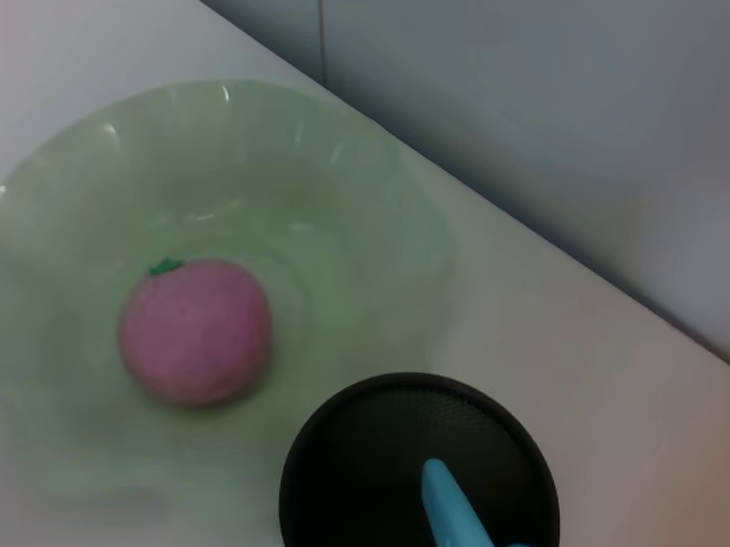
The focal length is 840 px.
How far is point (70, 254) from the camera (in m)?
0.410
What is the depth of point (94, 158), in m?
0.415
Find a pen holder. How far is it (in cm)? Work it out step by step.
Location: (376, 482)
Edges: (284, 468), (547, 468)
Apparent span = 547 − 284 = 263 px
Real span ≈ 7.9 cm
Distance from the camera = focal length × real span ÷ apparent span = 840 × 7.9 ÷ 263 = 25.2 cm
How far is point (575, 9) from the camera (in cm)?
33.6
